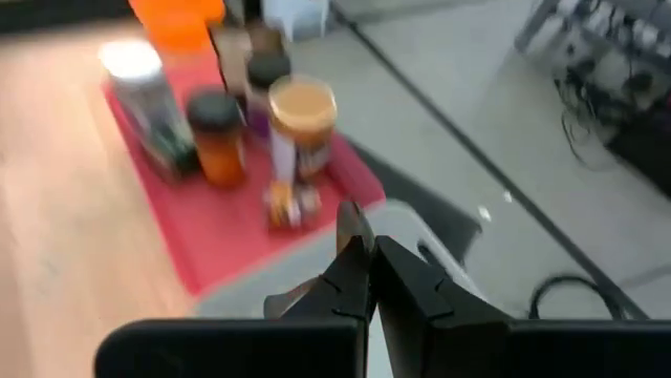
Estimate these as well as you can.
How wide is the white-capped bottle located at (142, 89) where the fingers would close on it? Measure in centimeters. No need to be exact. 4
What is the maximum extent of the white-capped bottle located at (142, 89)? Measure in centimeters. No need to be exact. 13
